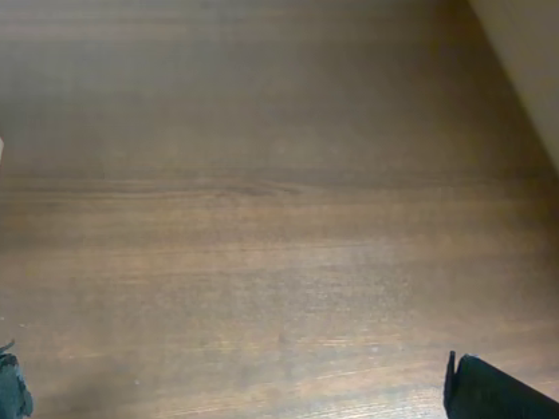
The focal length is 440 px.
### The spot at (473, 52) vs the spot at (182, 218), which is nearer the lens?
the spot at (182, 218)

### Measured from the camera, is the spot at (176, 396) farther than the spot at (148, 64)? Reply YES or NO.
NO

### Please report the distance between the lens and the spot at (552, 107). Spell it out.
twenty-six inches

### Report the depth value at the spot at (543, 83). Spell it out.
twenty-seven inches

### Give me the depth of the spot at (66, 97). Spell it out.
twenty-two inches

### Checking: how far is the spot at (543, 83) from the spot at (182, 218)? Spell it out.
twenty-two inches

